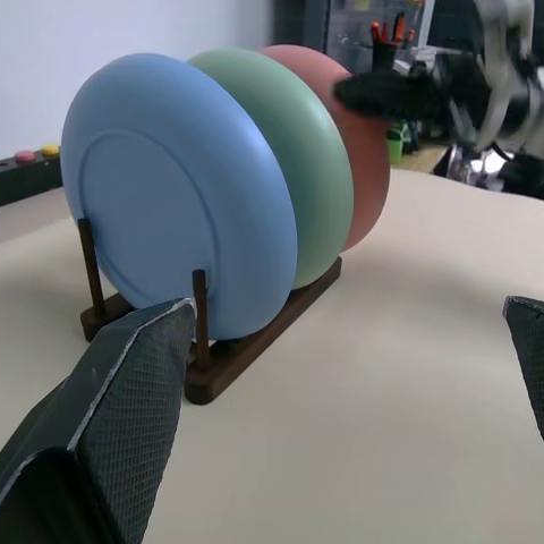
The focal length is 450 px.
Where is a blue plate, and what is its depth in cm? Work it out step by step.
Location: (171, 172)
Edge pixels: (110, 63), (250, 332)
Size in pixels = sqrt((250 - 110)**2 + (332 - 63)**2) = 303 px
Real size ~ 17.0 cm
Distance = focal length * real size / size in pixels = 450 * 17.0 / 303 = 25.2 cm
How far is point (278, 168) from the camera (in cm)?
23.4
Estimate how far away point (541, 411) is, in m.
0.087
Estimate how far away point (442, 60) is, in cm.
29.8
